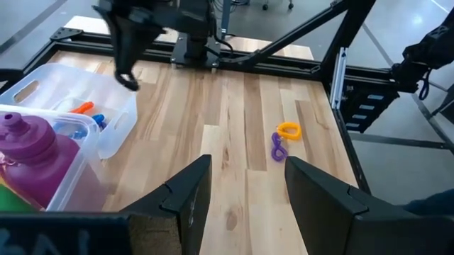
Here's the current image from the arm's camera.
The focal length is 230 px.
Prompt: distance camera the green bottle at (13, 204)
Response: 24.3 cm

Prompt: how much to move the arm left or right and up or down so it lines up with the green bottle at (13, 204)
Response: 24.0 cm to the left, then 10.3 cm down

